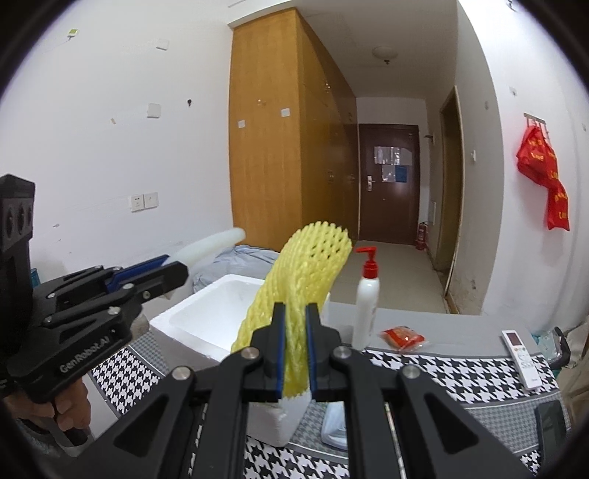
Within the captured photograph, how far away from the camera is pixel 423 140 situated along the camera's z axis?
9.632 feet

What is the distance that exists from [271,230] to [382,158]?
273.2cm

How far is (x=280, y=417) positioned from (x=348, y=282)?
2261mm

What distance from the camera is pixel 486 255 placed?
1048mm

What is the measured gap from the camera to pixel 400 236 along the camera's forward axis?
11.716ft

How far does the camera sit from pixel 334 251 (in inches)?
5.48

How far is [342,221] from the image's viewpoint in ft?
8.673

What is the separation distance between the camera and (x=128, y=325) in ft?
0.288

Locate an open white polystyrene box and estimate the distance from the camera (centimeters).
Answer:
(206, 313), 30.9 centimeters

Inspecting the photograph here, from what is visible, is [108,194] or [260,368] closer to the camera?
[260,368]

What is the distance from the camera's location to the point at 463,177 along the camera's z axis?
1485 mm

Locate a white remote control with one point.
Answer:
(521, 353)

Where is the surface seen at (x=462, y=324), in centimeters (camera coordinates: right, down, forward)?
(40.4, 17.8, 41.2)

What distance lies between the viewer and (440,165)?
2.283 metres

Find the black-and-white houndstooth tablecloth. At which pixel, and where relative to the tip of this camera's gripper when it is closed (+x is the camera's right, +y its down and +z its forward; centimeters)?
(441,372), offset (26.5, 18.3, 17.1)

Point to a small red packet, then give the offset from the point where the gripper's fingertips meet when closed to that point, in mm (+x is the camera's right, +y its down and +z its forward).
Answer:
[403,337], offset (212, 133, 256)

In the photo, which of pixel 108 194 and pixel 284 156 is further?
pixel 284 156

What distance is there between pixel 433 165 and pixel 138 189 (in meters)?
3.506

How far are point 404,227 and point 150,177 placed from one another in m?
3.641

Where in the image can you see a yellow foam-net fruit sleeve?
(303, 272)

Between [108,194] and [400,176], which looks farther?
[400,176]

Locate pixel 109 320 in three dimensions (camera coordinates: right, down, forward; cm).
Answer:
(-8.8, 3.3, 7.6)
